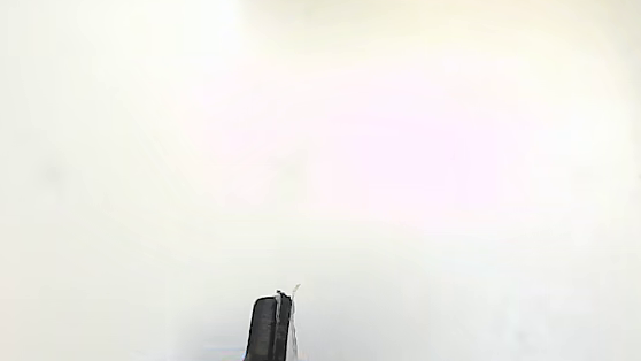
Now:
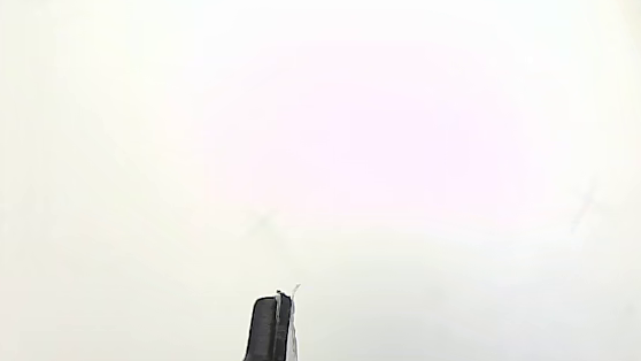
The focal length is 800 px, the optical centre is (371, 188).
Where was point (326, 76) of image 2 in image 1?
[347, 308]
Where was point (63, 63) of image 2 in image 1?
[67, 268]
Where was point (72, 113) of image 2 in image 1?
[82, 328]
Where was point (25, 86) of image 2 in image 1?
[28, 290]
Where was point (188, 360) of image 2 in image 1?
out of view
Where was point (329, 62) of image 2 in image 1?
[349, 292]
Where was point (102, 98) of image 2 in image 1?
[112, 315]
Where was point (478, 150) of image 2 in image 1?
out of view
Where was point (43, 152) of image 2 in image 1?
out of view
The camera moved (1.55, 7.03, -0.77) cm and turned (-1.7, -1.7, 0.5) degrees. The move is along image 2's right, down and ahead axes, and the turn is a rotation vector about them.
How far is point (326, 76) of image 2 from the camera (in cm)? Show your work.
In image 1: (347, 308)
Lens distortion: small
Corrected for the turn = (347, 308) rotated by (1.7, 1.7, -0.5) degrees = (372, 284)
Parallax in y = 284 − 76 = 208 px
Pixels from centre = 284 − 188 = 96 px
Depth = (focal length × move down − pixels from centre × move ahead) ÷ parallax = (800 × 7.03 − 96 × (-0.77)) ÷ 208 = (5624 − (-73.92)) ÷ 208 = 5697.92 ÷ 208 = 27.4 cm
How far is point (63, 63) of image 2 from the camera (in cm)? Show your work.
In image 1: (67, 268)
Lens distortion: too large to triangulate
Depth by eye ≈ 28.0 cm
